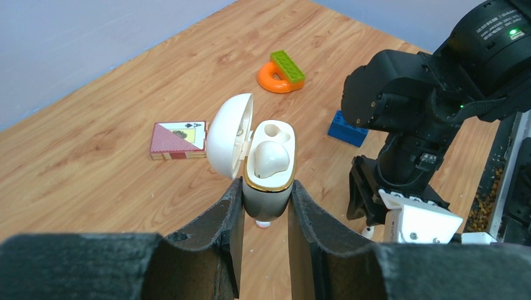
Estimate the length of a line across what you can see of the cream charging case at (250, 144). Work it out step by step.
Real size: about 4.9 cm
Opposite edges: (221, 106), (289, 195)
Apparent size = sqrt((289 - 221)^2 + (195 - 106)^2) = 112 px
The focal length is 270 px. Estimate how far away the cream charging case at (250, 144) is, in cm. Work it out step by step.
Depth = focal length * real size / apparent size = 270 * 4.9 / 112 = 11.8 cm
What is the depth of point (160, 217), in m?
0.398
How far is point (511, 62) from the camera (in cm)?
19.2
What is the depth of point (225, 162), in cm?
10.7
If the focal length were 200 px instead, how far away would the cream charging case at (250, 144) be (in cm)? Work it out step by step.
Depth = focal length * real size / apparent size = 200 * 4.9 / 112 = 8.8 cm
